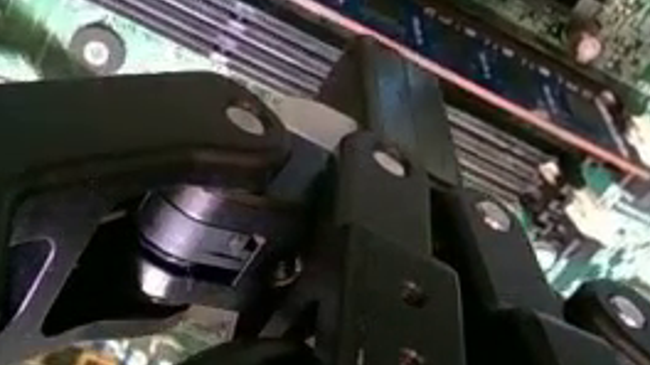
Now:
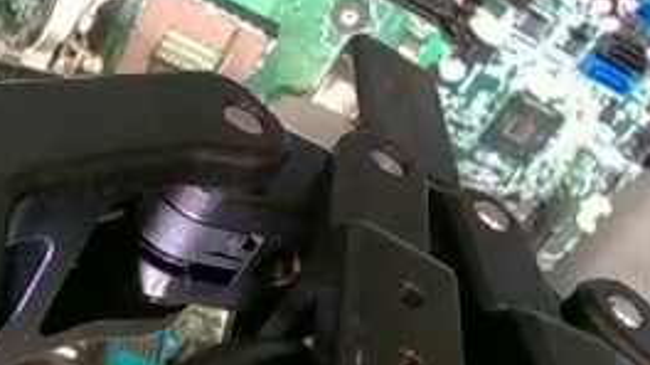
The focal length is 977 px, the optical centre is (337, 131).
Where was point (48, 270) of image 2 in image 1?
on the gripper
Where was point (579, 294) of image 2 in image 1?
on the gripper
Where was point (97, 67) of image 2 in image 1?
hidden
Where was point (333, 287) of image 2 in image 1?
on the gripper
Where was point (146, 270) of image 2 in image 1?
on the gripper
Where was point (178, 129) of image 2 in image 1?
on the gripper
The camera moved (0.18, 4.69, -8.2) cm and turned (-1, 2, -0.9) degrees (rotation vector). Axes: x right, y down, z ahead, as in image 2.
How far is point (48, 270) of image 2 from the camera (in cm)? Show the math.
In image 1: it moves with the camera, so can't triangulate
Depth by eye ≈ 9.5 cm
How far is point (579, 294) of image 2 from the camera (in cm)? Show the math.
In image 1: it moves with the camera, so can't triangulate
Depth by eye ≈ 11.9 cm
